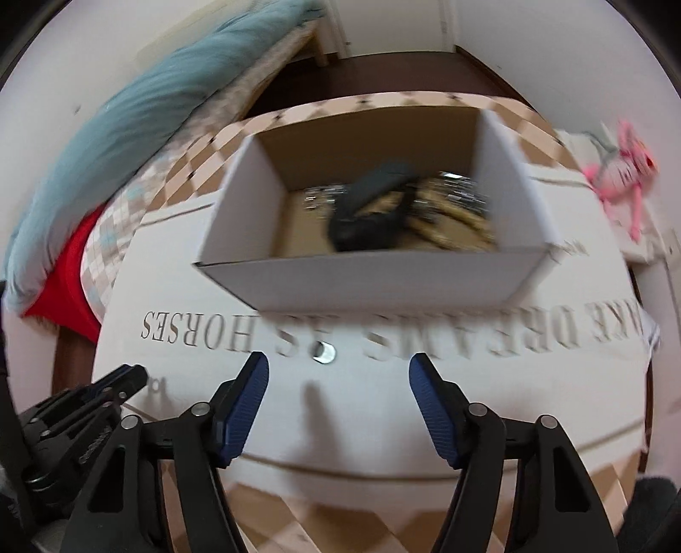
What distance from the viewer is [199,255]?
124 millimetres

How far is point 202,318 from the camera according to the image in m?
0.20

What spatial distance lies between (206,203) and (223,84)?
0.43 meters

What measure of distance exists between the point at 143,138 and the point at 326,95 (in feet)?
4.04

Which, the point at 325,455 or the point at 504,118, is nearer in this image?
the point at 325,455

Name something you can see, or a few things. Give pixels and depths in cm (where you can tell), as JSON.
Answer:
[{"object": "white cardboard box", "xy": [373, 283], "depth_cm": 12.7}, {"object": "pink plush toy", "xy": [625, 179]}, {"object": "black band", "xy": [367, 203]}]

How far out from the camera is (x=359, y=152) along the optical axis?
0.18 m

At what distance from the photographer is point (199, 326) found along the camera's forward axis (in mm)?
192

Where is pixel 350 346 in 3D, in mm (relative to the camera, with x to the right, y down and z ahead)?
(7, 35, 159)

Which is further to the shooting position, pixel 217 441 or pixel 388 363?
pixel 388 363

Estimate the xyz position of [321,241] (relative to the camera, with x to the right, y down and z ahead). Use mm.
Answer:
(-13, -36, 195)

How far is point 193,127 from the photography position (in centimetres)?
39.5

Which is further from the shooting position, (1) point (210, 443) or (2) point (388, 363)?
(2) point (388, 363)

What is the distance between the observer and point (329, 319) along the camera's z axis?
0.557ft

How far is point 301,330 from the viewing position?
171mm

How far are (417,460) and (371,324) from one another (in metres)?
0.09

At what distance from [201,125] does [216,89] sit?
4.59 inches

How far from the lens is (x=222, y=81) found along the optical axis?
41.6 cm
